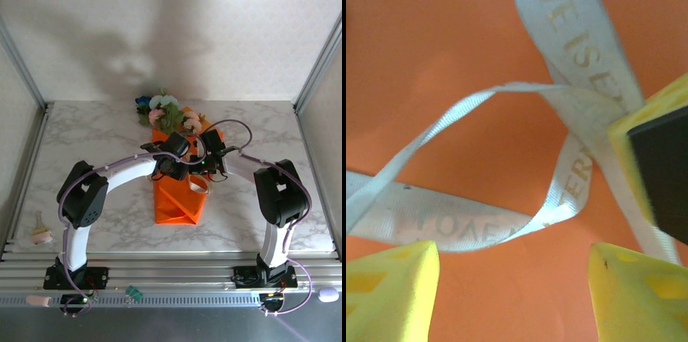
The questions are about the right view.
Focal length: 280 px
Q: After a 0.042 m push forward along its pointing axis, is the end effector still shy of the ribbon at 464,227? Write 1 for yes and 0 for no.
A: 0
Q: Camera distance of the paper at 464,128? In meters, please. Tell me briefly.
A: Close to 0.116 m.
Q: How far sideways must you move the gripper to be aligned with the ribbon at 464,227? In meters, please. Tell me briefly.
A: Close to 0.021 m to the left.
Q: Which way should you move, and how far in each direction, so you point directly at the paper at 464,128? In meters, please. Answer in a sentence.
A: Move 0.022 m to the left and 0.030 m up.
